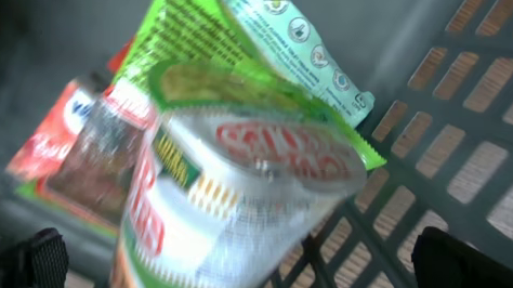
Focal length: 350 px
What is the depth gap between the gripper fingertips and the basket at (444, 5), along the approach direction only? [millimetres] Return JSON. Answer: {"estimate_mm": 144}
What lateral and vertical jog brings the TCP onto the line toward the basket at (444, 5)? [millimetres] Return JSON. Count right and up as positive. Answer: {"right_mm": 119, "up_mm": 43}
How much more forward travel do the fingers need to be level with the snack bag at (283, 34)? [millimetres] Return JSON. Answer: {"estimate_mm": 115}
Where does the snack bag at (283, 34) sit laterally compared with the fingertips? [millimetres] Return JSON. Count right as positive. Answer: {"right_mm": 22}
